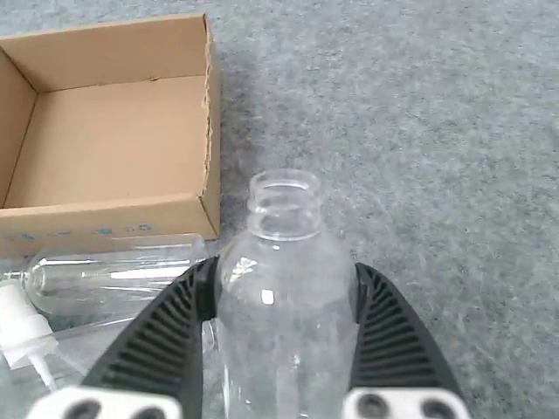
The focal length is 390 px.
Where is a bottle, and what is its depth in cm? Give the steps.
Pixel: (286, 297)
Opposite edges: (217, 294), (355, 294)
Size in the image = 355 - 217 = 138 px
Actual size: about 4.3 cm
Distance from the camera = focal length * actual size / size in the image = 390 * 4.3 / 138 = 12.2 cm
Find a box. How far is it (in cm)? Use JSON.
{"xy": [109, 105], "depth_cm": 33.4}
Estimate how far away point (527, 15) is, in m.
0.367
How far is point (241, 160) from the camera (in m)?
0.297
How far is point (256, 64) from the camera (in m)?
0.355
